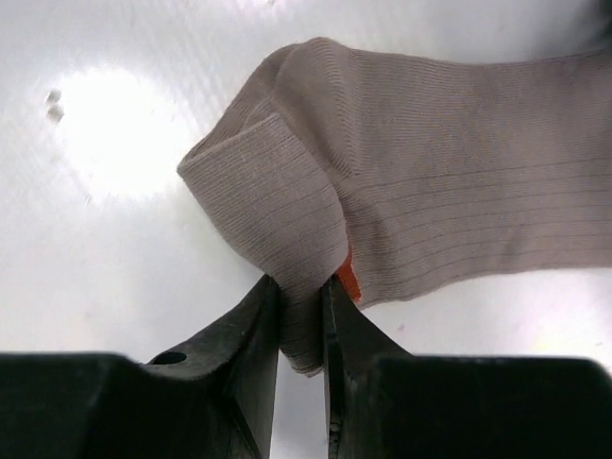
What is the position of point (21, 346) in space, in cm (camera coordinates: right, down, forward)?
(-10.5, 4.3, 15.5)

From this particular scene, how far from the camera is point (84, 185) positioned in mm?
147

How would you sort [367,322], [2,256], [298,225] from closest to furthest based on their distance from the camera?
[367,322] < [298,225] < [2,256]

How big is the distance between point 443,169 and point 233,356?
11.2cm

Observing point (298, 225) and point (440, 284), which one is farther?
point (440, 284)

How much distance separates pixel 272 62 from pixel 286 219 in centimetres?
5.5

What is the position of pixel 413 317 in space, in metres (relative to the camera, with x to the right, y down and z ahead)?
(0.044, 0.035, 0.168)

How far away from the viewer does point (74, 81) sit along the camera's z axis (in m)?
0.14

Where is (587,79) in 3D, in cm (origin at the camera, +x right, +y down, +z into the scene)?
(10.7, -5.7, 15.4)

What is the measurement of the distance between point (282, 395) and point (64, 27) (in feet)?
0.51

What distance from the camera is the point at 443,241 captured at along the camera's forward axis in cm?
15.8

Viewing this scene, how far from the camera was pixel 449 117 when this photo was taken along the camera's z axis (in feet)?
0.50

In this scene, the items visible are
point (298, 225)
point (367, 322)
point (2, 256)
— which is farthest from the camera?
point (2, 256)

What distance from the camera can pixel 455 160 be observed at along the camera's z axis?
155 mm

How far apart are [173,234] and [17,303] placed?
6.1 cm

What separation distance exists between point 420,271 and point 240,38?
0.348 feet

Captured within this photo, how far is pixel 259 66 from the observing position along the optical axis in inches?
5.59

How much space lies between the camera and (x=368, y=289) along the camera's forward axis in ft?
0.52

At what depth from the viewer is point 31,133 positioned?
143mm

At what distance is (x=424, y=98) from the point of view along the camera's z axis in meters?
0.15

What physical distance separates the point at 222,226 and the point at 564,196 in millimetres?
131

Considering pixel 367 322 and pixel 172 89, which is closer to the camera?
pixel 367 322

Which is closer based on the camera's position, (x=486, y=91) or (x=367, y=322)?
(x=367, y=322)
